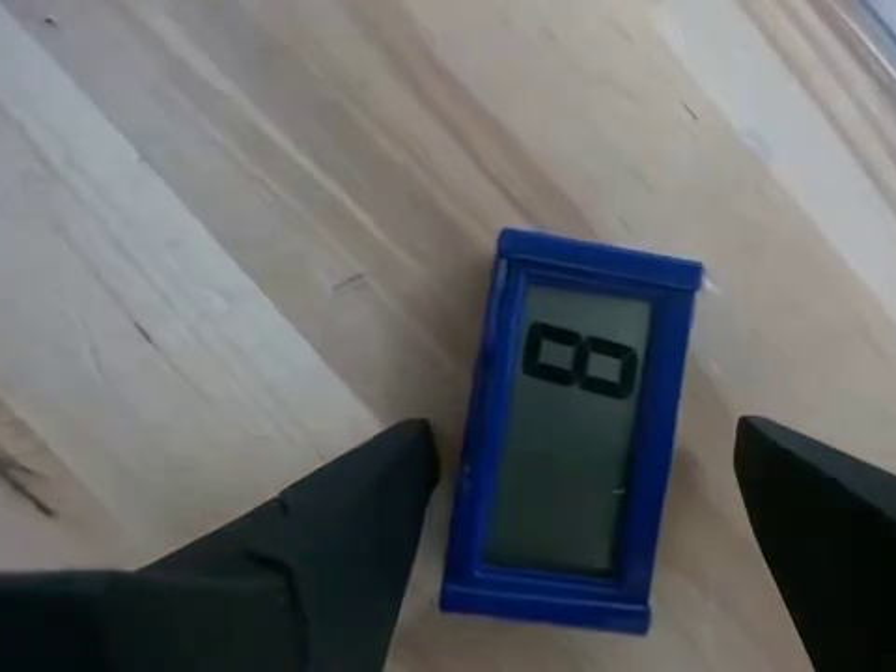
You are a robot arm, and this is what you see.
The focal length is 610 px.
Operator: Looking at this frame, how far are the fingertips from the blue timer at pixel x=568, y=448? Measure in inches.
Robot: 0.6 inches
